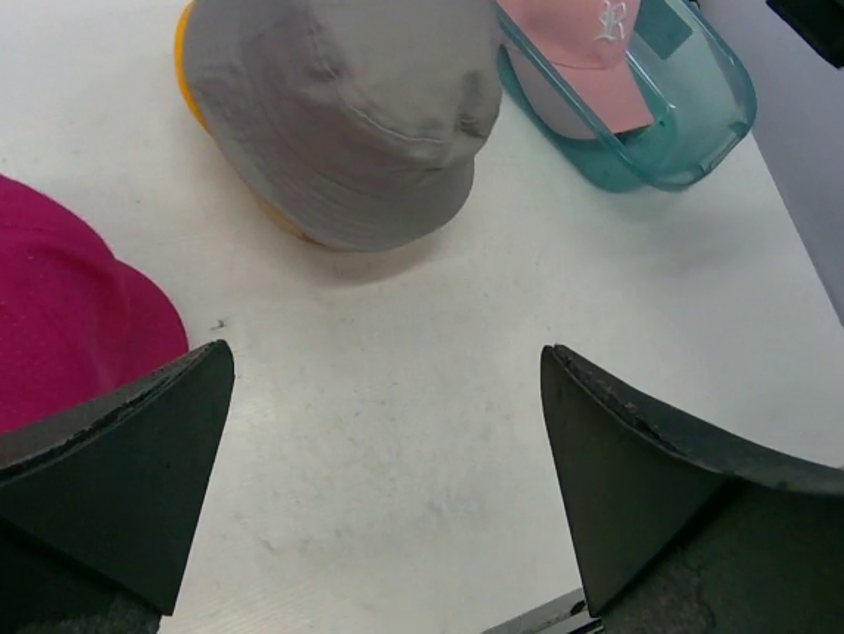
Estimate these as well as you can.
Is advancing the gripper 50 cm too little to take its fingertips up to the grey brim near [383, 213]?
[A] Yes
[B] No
B

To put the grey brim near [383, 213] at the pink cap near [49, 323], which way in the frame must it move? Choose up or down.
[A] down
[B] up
A

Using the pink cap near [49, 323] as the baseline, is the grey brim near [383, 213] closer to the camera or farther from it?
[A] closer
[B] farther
B

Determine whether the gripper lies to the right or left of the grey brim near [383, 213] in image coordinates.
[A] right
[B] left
A

